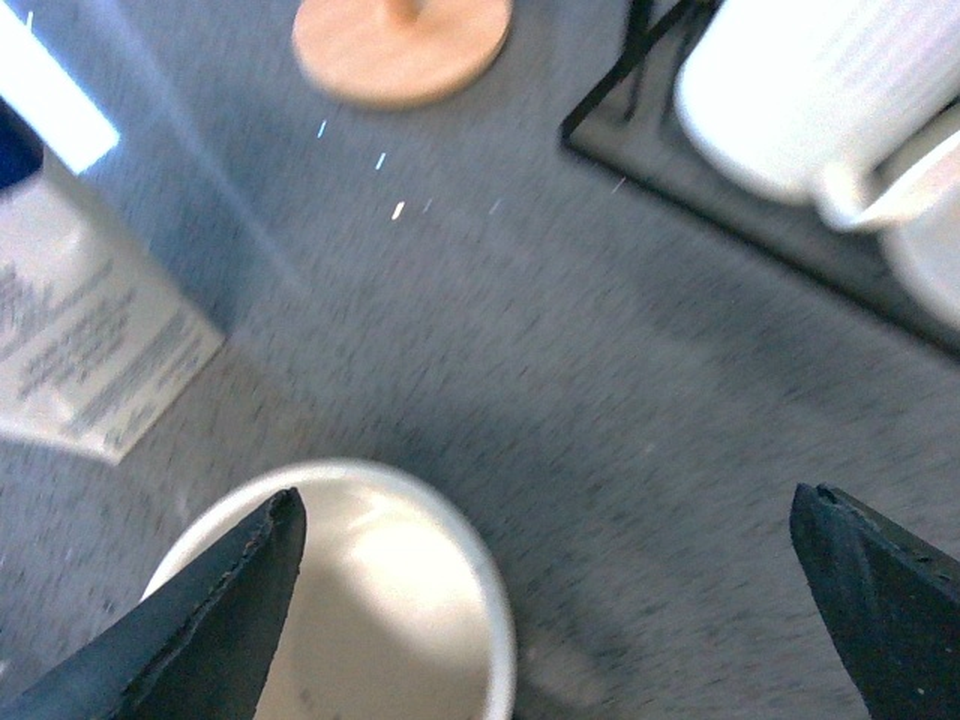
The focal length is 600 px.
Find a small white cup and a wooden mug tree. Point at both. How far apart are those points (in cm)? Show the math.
Small white cup: pixel (398, 630), depth ≈ 22.8 cm
Wooden mug tree: pixel (378, 53), depth ≈ 36.3 cm
Difference in the image plane ≈ 29.5 cm
Depth difference = 36.3 − 22.8 = 13.5 cm
Distance = √(difference in the image plane² + depth difference²) = √(29.5² + 13.5²) = 32.4 cm
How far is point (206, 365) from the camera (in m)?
0.288
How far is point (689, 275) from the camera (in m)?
0.288
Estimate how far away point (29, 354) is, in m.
0.203
